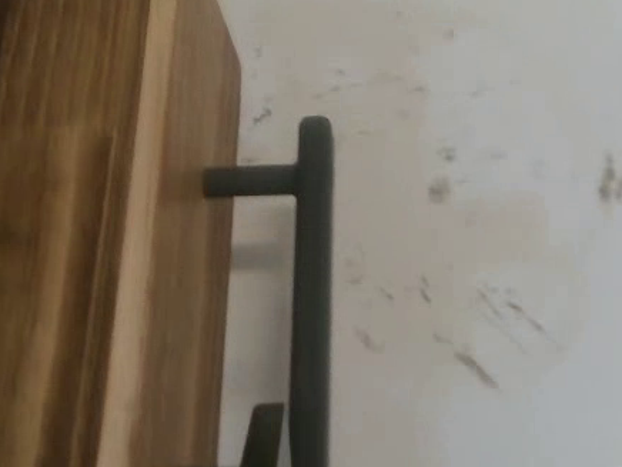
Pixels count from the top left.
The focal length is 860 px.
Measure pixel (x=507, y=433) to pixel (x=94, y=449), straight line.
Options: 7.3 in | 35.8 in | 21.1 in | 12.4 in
7.3 in
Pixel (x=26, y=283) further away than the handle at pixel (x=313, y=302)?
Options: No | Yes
No
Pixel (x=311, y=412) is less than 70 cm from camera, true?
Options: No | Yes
Yes
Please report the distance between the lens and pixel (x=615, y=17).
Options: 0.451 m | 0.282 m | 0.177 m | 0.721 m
0.451 m
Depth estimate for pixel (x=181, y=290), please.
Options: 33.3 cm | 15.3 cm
33.3 cm
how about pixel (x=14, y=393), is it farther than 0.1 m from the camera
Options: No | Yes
Yes
